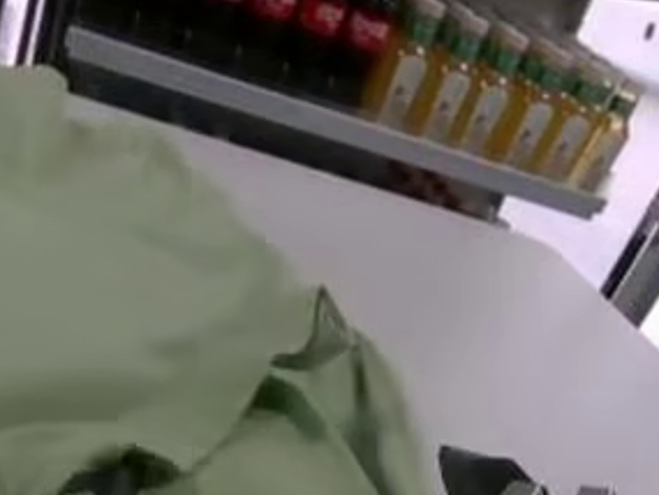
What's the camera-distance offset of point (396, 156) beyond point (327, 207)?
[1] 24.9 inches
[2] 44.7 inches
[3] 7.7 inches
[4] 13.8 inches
1
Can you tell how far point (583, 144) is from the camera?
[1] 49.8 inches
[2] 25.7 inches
1
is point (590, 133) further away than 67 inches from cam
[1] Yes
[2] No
2
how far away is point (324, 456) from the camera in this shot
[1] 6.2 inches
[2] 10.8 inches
2
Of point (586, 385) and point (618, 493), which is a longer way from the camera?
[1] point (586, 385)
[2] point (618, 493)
1
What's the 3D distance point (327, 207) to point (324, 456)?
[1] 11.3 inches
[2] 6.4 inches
1
